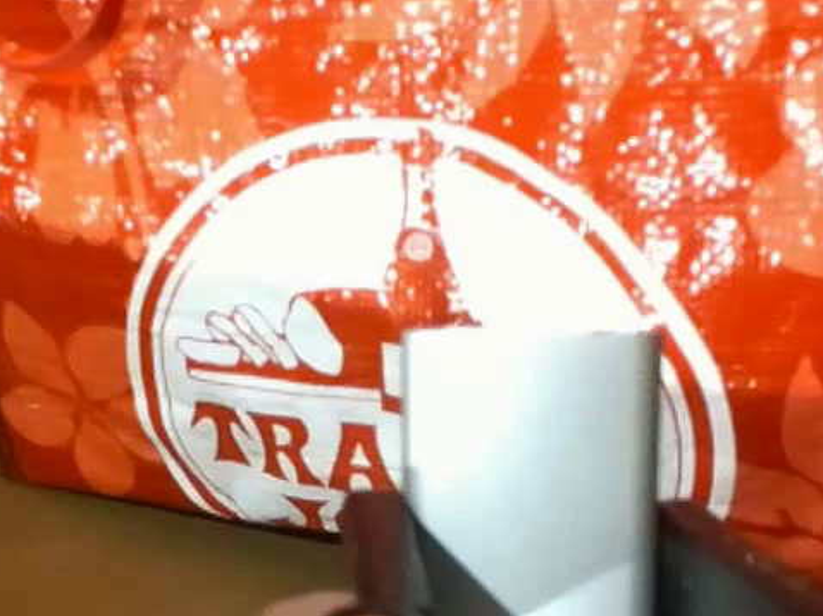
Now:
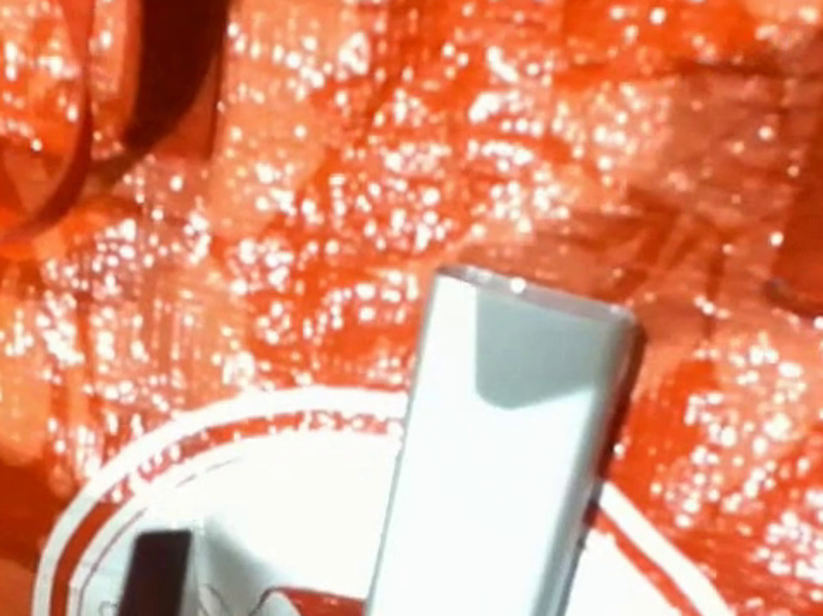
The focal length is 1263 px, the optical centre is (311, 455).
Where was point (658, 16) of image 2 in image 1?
out of view
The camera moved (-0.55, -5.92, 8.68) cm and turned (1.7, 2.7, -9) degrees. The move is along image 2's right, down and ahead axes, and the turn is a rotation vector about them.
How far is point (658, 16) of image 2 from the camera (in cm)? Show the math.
Same point in image 1: out of view, so can't triangulate
Estimated depth: about 17.2 cm
